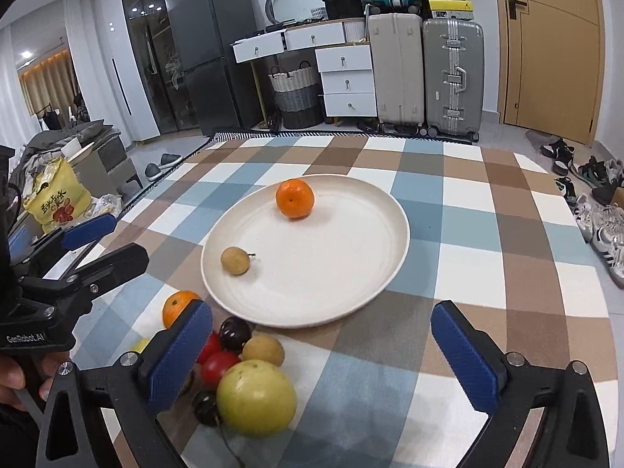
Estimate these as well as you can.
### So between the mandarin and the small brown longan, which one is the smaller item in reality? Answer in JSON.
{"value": "small brown longan"}

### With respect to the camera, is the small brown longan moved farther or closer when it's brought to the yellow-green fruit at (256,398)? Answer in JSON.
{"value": "closer"}

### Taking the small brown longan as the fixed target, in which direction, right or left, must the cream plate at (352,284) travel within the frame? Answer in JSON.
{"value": "left"}

